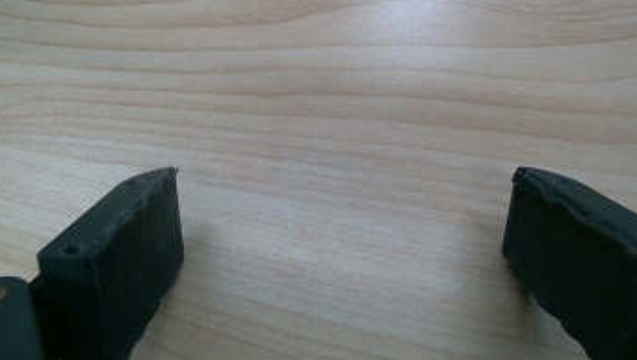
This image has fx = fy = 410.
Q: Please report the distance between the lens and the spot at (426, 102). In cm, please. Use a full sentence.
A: The camera sees the spot at (426, 102) at a depth of 12.3 cm.
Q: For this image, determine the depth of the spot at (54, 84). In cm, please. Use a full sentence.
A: The spot at (54, 84) has a depth from the camera of 12.5 cm.
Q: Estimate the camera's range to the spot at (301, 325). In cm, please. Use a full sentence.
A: From the lens, the spot at (301, 325) is about 9.5 cm away.
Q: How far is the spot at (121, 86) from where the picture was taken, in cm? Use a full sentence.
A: The distance between the camera and the spot at (121, 86) comes out to 12.5 cm.
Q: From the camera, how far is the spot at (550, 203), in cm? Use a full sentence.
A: The camera sees the spot at (550, 203) at a depth of 7.6 cm.
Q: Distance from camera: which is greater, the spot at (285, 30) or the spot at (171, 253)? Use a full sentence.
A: In terms of distance to the camera, between the spot at (285, 30) and the spot at (171, 253) the larger belongs to the spot at (285, 30).
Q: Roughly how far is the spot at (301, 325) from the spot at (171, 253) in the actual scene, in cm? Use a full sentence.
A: The actual distance between the spot at (301, 325) and the spot at (171, 253) is close to 3.4 cm.
